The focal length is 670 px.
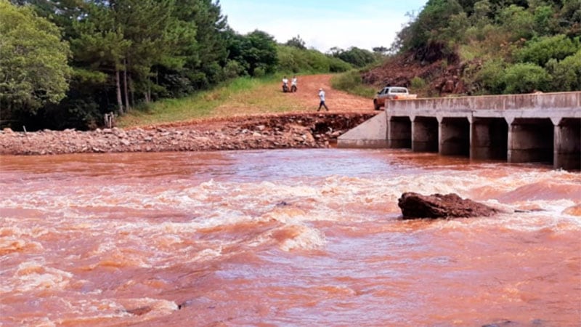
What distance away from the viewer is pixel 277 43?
66.2 meters

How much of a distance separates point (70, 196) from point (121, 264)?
7.93 metres

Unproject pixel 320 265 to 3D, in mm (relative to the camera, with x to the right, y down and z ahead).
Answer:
(412, 1395, 9172)

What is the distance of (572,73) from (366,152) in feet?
34.5

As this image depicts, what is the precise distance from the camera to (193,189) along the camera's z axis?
1744cm

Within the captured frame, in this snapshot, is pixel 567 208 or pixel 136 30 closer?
pixel 567 208

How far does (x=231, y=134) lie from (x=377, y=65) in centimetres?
2393

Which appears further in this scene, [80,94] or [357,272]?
[80,94]

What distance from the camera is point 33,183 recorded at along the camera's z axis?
19656 mm

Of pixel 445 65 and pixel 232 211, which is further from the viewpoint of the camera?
pixel 445 65

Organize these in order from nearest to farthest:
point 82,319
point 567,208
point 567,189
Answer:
point 82,319 → point 567,208 → point 567,189

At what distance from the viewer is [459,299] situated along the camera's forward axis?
7457mm

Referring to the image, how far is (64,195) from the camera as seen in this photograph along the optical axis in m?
16.8

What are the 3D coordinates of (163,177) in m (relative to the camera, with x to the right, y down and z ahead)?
(-3.90, 0.43, 20.53)

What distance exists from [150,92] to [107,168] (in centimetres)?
2230

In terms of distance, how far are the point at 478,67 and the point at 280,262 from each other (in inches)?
1304

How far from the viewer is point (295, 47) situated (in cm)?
7425

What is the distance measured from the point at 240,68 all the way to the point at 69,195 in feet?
119

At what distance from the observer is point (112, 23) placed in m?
38.5

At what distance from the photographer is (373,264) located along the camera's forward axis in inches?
361

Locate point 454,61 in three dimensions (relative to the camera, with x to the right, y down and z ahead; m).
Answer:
(10.75, -6.67, 43.84)

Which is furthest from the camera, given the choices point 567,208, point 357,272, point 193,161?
point 193,161

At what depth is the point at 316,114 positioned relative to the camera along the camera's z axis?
35719 millimetres
